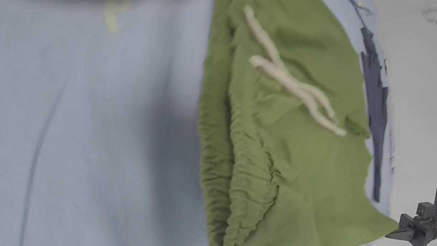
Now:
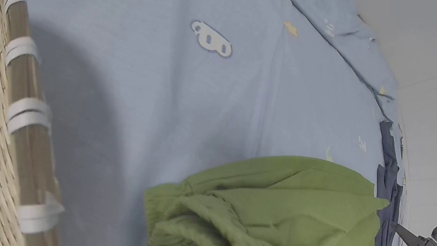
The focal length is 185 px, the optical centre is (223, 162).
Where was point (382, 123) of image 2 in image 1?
[363, 29]
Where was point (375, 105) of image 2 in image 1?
[355, 14]
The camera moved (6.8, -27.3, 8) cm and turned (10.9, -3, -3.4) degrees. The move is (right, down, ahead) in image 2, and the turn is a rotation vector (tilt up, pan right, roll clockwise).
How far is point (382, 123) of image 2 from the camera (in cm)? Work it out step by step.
Same point in image 1: (363, 29)
Lens distortion: too large to triangulate
Depth by eye ≈ 54.7 cm
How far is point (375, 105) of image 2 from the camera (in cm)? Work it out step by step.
Same point in image 1: (355, 14)
Lens distortion: too large to triangulate
Depth by eye ≈ 53.9 cm
